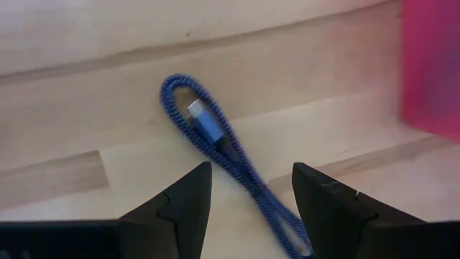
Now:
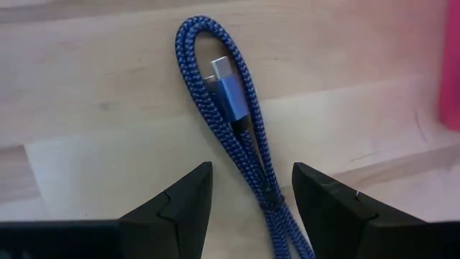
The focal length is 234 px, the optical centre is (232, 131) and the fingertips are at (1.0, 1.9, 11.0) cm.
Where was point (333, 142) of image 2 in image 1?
[315, 143]
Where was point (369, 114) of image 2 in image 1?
[342, 120]
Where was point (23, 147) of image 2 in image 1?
[98, 151]
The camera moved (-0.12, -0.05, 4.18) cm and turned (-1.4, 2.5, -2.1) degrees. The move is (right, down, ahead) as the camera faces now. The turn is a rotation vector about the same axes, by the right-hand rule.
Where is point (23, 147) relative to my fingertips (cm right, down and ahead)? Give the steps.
In image 1: (98, 151)
Lens distortion: small
With the camera's turn undone = (98, 151) rotated by (1.4, -2.5, 2.1) degrees = (84, 140)
Parallax in x = 84 − 23 = 61 px
Pixels from centre = 84 − 232 = -148 px
Depth = (focal length × move right − pixels from centre × move ahead) ÷ parallax = (234 × (-0.12) − (-148) × 4.18) ÷ 61 = (-28.08 − (-618.64)) ÷ 61 = 590.56 ÷ 61 = 9.7 cm
Right of the camera ≈ -8.8 cm
Down from the camera ≈ 0.6 cm
From the fingertips = (right, down, depth) − fingertips = (-8.8, 0.6, 9.7) − (1.0, 1.9, 11.0) = (-9.8, -1.3, -1.3) cm
Would the fingertips close on that exact spot? no
